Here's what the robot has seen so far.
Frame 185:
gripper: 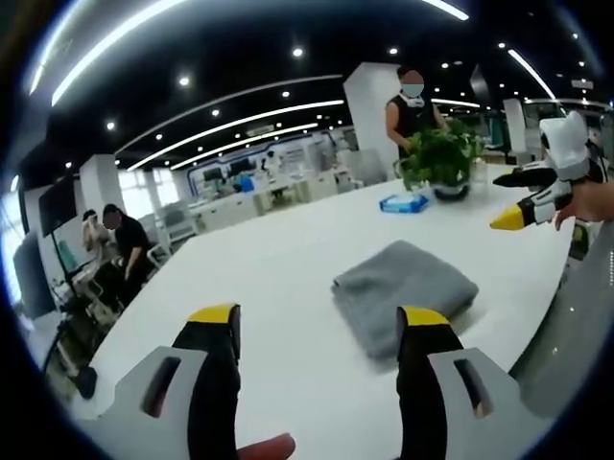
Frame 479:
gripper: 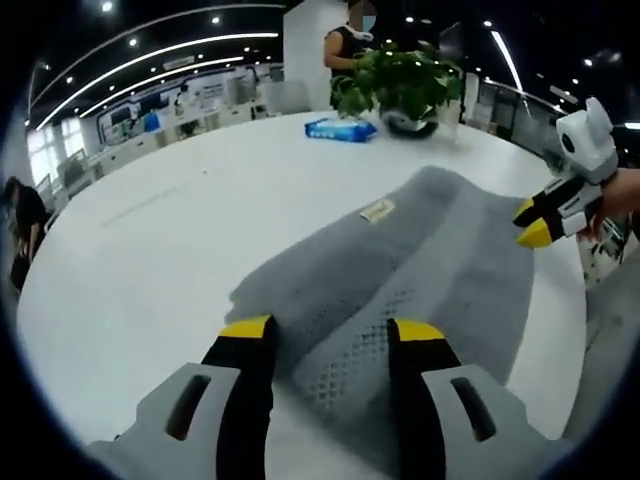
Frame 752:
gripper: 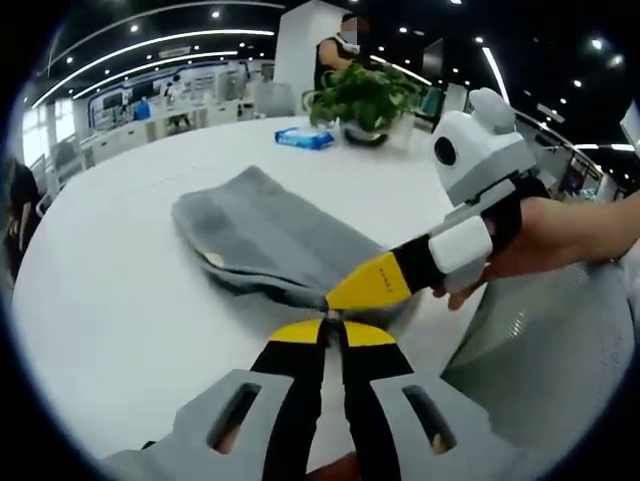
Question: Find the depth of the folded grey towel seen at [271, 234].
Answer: about 243mm

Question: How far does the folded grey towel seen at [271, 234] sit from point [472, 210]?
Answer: about 207mm

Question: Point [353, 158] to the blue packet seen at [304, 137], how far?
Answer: about 159mm

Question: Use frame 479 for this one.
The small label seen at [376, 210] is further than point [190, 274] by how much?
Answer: about 53mm

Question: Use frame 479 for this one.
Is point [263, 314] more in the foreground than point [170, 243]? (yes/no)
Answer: yes

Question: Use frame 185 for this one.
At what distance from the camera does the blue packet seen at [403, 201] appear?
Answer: about 686mm

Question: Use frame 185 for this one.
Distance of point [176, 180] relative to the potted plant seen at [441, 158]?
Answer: about 6137mm

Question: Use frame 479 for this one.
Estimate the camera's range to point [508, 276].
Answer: about 130mm

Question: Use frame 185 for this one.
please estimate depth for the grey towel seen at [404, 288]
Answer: about 275mm

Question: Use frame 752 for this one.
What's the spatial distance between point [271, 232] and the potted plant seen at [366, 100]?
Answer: about 531mm

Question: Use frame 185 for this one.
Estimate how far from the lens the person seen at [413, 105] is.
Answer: about 1385mm

